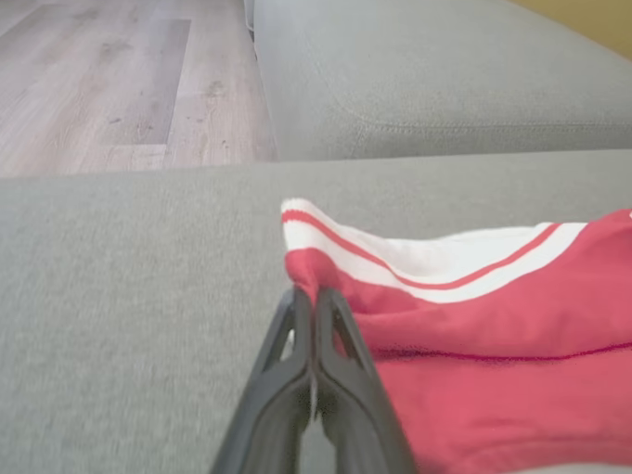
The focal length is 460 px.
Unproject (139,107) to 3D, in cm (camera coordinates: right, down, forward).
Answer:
(-50.3, -37.0, 130.8)

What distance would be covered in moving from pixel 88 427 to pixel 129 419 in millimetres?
15

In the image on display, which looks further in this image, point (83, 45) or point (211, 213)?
point (83, 45)

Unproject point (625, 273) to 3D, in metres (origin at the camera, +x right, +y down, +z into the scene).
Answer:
(0.117, 0.014, 0.170)

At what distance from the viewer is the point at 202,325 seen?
0.205 m

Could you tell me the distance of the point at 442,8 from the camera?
82.1 cm

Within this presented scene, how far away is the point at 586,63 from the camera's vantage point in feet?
2.117

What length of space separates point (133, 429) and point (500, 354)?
135 millimetres

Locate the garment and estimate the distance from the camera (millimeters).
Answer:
(599, 330), 154 millimeters

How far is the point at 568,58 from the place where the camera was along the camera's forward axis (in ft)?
2.140

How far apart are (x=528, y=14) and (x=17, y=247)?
942 millimetres

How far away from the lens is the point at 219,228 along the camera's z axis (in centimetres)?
26.8

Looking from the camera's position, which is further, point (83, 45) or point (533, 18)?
point (83, 45)

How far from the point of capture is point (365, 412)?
0.229ft

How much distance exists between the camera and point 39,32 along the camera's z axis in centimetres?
181.8

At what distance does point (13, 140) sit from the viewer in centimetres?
111.3

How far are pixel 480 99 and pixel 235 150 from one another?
28.24 inches

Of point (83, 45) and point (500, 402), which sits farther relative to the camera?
point (83, 45)
